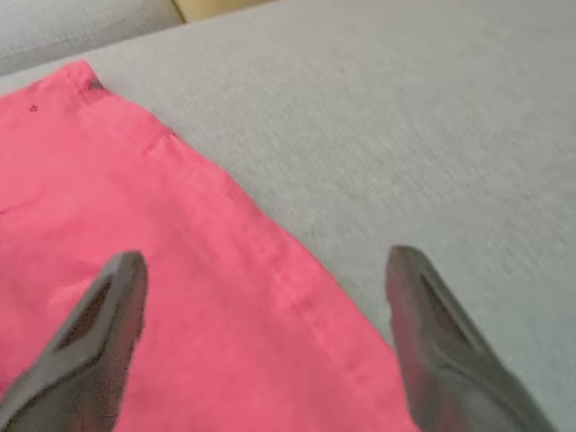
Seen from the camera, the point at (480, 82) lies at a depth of 31.1 cm.
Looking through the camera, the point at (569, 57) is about 32.0 cm away.
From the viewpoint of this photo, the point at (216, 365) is 19.6 cm away.
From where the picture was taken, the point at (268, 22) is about 42.4 cm away.
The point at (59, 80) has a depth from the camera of 34.7 cm.
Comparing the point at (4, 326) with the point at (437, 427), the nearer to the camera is the point at (437, 427).
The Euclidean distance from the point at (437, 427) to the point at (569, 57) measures 29.0 cm.
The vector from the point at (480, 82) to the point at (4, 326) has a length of 24.9 cm.
